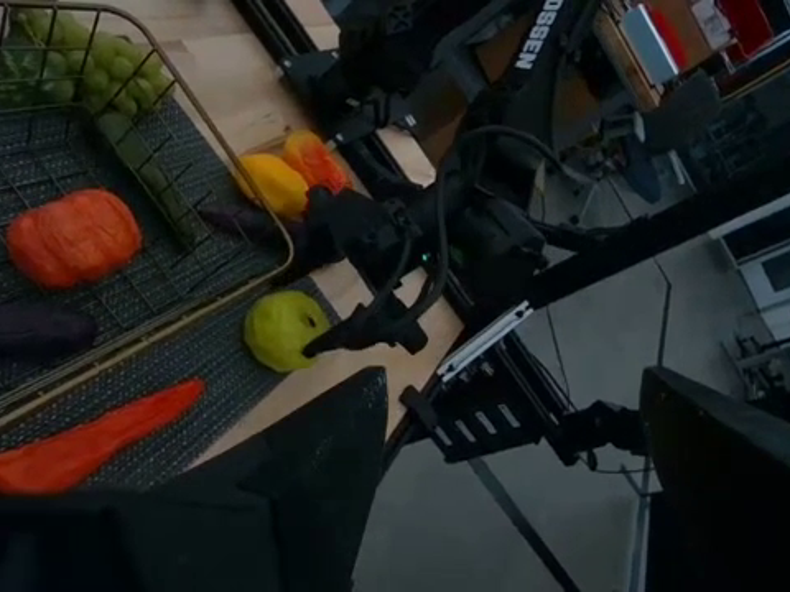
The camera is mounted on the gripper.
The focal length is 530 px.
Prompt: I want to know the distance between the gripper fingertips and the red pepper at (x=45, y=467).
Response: Approximately 35.4 centimetres

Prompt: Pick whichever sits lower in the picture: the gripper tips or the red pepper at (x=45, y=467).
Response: The red pepper at (x=45, y=467)

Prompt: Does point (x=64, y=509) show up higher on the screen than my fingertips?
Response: No

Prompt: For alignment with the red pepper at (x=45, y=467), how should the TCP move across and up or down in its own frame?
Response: 27.1 centimetres to the left, 15.1 centimetres down

